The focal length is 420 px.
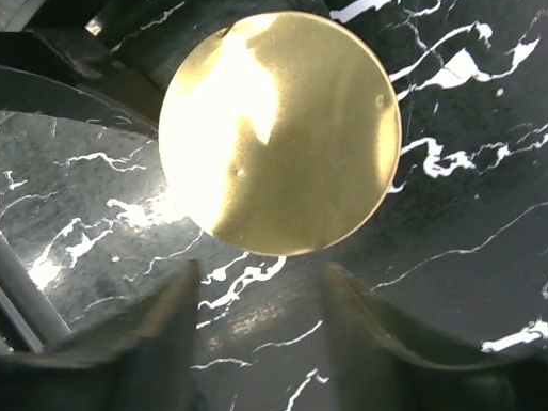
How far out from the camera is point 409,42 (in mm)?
194

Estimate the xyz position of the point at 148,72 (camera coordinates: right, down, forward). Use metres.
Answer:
(-0.062, -0.066, 0.206)

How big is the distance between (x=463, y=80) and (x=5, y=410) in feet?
0.686

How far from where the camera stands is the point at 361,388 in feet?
0.275

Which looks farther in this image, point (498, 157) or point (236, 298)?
point (236, 298)

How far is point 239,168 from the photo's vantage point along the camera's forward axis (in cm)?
14.1

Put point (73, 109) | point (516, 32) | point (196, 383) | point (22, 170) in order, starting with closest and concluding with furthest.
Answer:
point (73, 109) → point (516, 32) → point (22, 170) → point (196, 383)

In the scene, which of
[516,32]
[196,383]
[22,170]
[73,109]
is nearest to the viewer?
[73,109]

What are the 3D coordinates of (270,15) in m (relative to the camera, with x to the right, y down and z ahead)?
(-0.001, -0.059, 0.130)

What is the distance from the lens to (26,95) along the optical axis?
132 millimetres

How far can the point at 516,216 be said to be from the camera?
21.0 centimetres

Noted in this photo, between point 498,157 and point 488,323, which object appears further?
point 488,323

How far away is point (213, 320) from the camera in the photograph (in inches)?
9.33

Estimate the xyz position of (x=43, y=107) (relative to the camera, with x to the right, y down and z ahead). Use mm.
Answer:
(-79, -33, 140)

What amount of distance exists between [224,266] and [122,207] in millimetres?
64

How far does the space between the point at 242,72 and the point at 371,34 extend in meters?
0.089

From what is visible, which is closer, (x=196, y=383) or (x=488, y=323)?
(x=488, y=323)

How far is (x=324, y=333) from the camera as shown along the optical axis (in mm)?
234

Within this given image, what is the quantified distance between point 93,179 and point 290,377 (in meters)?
0.158

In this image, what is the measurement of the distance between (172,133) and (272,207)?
0.139 feet

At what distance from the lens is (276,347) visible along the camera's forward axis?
23.8 centimetres

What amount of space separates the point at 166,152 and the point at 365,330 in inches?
3.61

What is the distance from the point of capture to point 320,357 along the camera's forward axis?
0.781 feet
